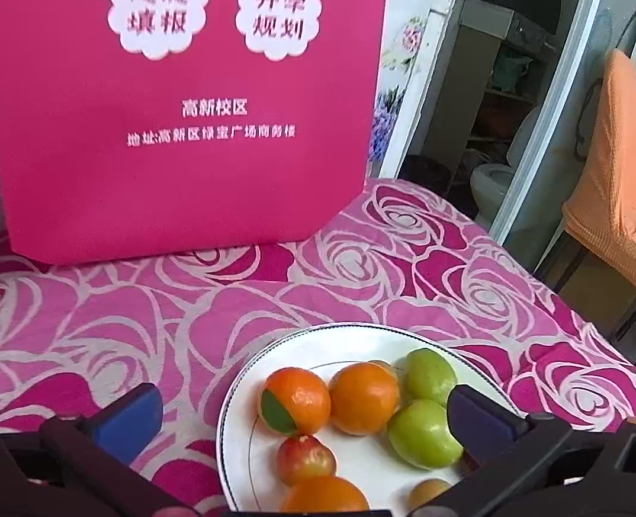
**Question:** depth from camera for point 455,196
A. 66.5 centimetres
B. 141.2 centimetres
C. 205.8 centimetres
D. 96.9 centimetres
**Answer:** C

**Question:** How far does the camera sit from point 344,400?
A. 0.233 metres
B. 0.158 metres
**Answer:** A

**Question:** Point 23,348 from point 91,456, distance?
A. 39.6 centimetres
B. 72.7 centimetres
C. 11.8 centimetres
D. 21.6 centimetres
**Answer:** D

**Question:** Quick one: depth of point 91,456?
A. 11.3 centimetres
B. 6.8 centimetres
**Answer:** B

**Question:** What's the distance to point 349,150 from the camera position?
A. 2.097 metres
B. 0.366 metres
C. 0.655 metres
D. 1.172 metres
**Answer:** B

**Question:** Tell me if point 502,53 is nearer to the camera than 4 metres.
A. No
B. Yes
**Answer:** B

